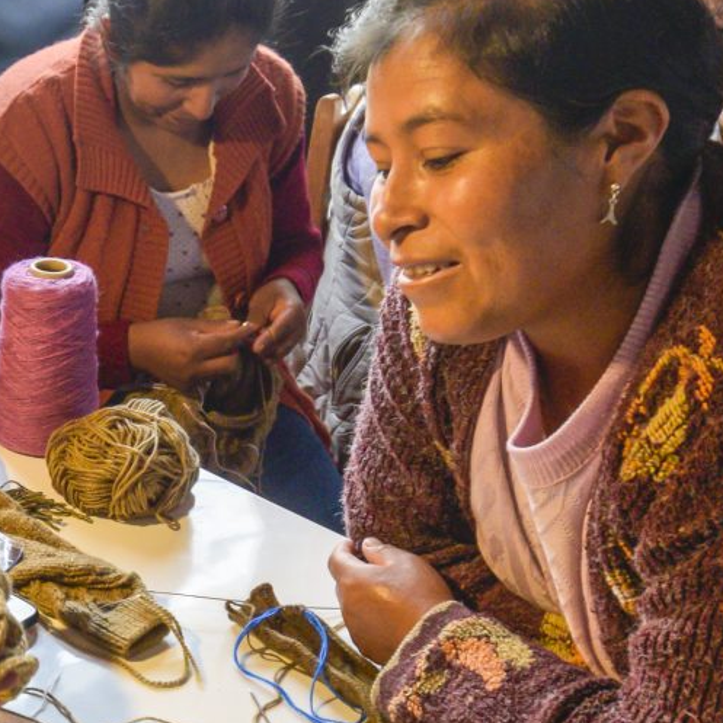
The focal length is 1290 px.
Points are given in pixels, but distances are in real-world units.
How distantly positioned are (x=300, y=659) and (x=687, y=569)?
42 cm

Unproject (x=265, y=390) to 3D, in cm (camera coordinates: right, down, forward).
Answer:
(-13, 4, 178)

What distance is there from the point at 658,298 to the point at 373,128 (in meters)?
0.25

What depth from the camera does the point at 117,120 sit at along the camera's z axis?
165 centimetres

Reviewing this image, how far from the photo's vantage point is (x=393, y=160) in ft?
3.10

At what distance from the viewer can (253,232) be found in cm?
184

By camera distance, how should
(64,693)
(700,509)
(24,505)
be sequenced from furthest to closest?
(24,505)
(64,693)
(700,509)

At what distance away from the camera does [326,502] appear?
182 centimetres

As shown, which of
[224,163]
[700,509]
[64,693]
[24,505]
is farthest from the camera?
[224,163]

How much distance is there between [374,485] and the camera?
3.98ft

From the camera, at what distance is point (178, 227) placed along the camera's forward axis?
1763 mm

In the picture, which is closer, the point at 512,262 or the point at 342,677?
the point at 512,262

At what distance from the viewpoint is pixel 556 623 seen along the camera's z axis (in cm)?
113

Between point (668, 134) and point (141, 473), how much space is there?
64 cm

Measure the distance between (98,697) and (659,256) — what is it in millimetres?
589

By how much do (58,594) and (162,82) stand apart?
0.69m

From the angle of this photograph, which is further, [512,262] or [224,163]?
[224,163]

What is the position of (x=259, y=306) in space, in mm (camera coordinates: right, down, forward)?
(-139, -77, 1821)

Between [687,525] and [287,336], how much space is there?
0.96 meters

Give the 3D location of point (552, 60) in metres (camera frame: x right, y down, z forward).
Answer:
(0.13, -0.20, 0.87)

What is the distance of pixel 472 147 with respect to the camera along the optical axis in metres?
0.90

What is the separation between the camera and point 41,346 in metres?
1.37
